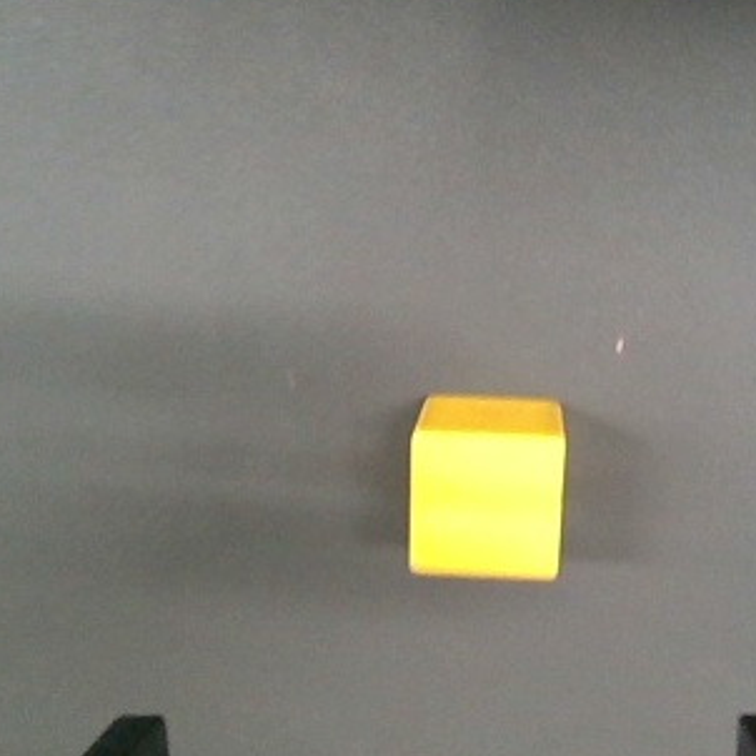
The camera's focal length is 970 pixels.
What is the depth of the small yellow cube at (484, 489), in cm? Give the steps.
Physical span ≈ 5.1 cm
Edge pixels: (409, 489), (564, 489)
Span in the image = 564 - 409 = 155 px
Distance = focal length · physical span / span in the image = 970 · 5.1 / 155 = 31.9 cm
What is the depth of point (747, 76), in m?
0.34
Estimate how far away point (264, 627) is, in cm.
38.6
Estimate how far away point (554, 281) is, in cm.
35.3
